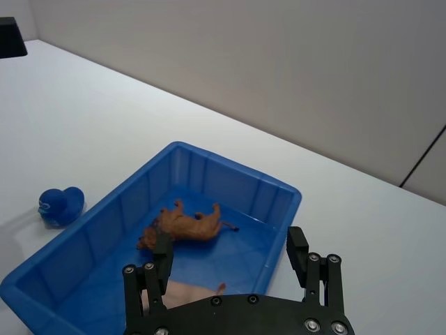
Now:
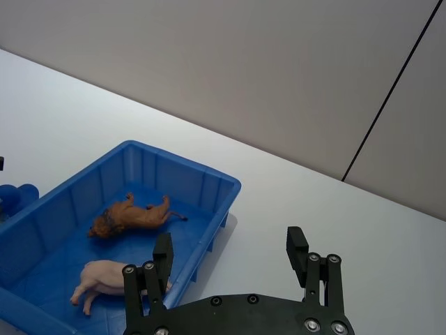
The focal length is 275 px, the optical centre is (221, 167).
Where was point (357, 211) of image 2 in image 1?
[421, 223]
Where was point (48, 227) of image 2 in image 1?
[98, 238]
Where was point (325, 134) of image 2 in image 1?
[385, 135]
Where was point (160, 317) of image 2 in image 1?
on the gripper
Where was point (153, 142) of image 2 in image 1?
[195, 140]
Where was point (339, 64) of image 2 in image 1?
[411, 57]
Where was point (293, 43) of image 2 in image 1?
[356, 33]
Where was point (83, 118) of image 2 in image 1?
[122, 113]
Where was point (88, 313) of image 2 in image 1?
out of view
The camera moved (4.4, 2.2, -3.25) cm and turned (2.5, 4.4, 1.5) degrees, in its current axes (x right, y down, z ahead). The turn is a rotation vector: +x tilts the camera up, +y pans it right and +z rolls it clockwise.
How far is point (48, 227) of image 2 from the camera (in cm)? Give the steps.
Same point in image 1: (98, 238)
Lens distortion: small
With the camera's turn undone = (98, 238) rotated by (-2.5, -4.4, -1.5) degrees = (72, 258)
Disparity in y = 258 - 227 = 31 px
Pixels from centre = 258 - 167 = 91 px
Depth = (focal length * move down - pixels from centre * move ahead) / disparity = (275 * 2.2 - 91 * (-3.25)) / 31 = (605 - (-295.75)) / 31 = 900.75 / 31 = 29.1 cm
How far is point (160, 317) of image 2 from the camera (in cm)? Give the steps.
Same point in image 1: it moves with the camera, so can't triangulate
Depth: about 10.7 cm
